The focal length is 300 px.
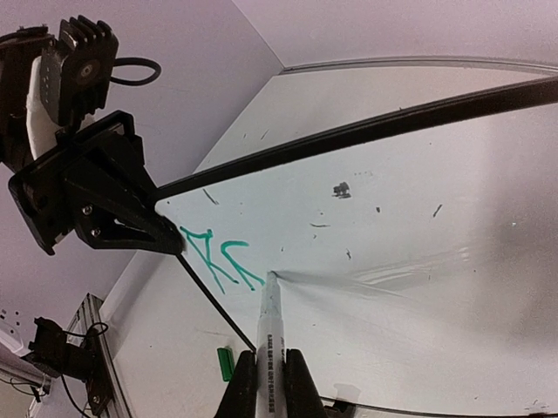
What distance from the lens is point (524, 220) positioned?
6.8cm

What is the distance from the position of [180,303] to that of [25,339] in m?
0.276

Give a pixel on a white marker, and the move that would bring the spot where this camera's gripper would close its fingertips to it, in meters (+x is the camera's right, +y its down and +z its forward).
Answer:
(272, 331), offset (-0.002, -0.008, 0.008)

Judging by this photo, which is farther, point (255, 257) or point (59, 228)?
point (59, 228)

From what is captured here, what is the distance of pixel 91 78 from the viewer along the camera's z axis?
120 mm

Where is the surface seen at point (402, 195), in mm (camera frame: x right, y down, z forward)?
(39, -5, 85)

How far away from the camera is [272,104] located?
0.612m

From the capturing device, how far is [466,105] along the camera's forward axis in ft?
0.200

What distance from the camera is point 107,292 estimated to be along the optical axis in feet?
2.023

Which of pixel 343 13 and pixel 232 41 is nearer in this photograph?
pixel 343 13

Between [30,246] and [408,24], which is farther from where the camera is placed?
[30,246]

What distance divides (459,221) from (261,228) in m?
0.076

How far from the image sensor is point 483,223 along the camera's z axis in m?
0.076

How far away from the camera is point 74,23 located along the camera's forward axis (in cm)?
9.9

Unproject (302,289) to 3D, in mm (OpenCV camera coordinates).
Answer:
(14, 37, 136)

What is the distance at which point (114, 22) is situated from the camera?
1.541 feet

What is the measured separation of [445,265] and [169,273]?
1.546 ft

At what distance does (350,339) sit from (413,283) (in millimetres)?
59
